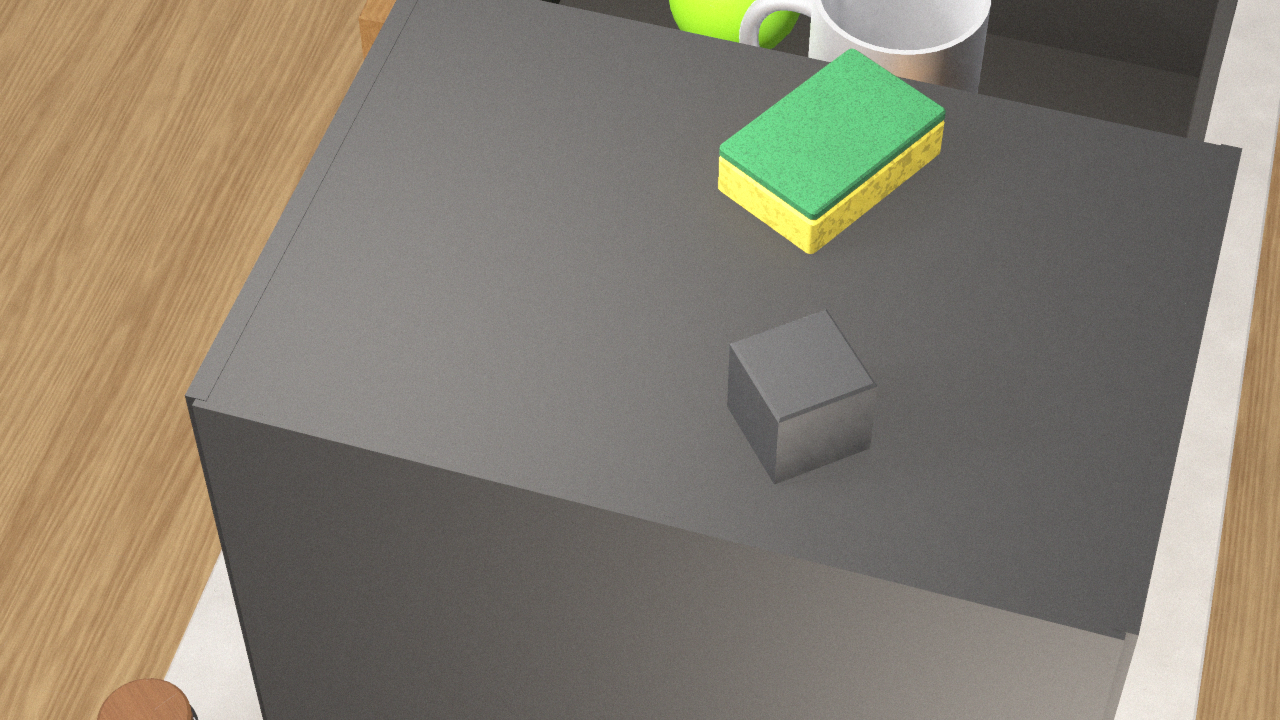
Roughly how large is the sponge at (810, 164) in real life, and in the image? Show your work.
Real size ≈ 9.2 cm
Edge pixels: (750, 212), (909, 86)
Size in the image = √((909 - 750)² + (212 - 86)²) = 203 px
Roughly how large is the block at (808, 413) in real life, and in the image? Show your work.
Real size ≈ 5.8 cm
Edge pixels: (776, 327), (827, 463)
Size in the image = √((827 - 776)² + (463 - 327)²) = 145 px
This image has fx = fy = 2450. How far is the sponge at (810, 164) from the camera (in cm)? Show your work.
Depth = focal length × real size / size in the image = 2450 × 9.2 / 203 = 111.0 cm
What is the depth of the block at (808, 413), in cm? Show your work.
Depth = focal length × real size / size in the image = 2450 × 5.8 / 145 = 98.0 cm
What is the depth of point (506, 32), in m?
1.14
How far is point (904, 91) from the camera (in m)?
1.08
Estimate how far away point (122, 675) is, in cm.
267.8
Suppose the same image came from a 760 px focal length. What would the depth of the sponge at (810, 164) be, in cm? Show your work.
Depth = focal length × real size / size in the image = 760 × 9.2 / 203 = 34.4 cm
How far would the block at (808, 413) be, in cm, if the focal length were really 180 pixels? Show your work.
Depth = focal length × real size / size in the image = 180 × 5.8 / 145 = 7.2 cm
